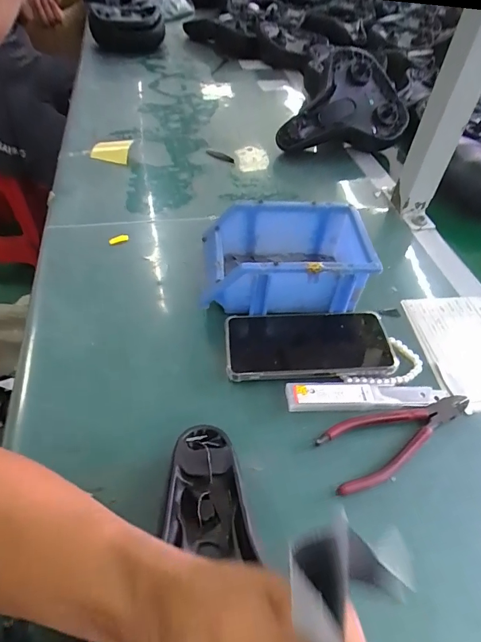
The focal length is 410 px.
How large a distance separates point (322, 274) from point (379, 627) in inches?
11.39

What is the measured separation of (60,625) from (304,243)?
1.452 feet

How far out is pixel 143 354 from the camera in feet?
1.351

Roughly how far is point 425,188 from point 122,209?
440 mm

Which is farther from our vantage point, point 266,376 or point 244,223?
point 244,223

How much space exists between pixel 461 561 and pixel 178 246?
1.506 feet

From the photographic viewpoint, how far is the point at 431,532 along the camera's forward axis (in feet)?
1.047

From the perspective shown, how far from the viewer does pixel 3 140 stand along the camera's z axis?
112.1 centimetres

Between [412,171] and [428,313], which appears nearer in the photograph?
[428,313]

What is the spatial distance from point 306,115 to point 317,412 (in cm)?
56.6

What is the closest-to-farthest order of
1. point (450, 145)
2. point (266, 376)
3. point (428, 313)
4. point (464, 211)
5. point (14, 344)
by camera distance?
point (266, 376)
point (428, 313)
point (450, 145)
point (464, 211)
point (14, 344)

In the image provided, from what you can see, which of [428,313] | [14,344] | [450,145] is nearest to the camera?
[428,313]

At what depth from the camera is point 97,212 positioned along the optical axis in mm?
569

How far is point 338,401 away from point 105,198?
1.500 feet

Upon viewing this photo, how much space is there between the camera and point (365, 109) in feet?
2.495

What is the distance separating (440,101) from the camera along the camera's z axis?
1.655 feet

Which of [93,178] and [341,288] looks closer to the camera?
[341,288]

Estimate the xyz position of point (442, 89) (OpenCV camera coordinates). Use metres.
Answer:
(0.246, -0.282, 0.494)

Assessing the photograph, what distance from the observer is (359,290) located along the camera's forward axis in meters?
0.434

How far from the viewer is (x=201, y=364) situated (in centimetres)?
39.9

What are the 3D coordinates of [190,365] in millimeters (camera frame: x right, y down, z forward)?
(-49, 44, 398)

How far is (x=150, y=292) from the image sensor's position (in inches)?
18.35

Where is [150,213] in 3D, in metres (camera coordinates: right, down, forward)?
(-0.128, -0.152, 0.573)
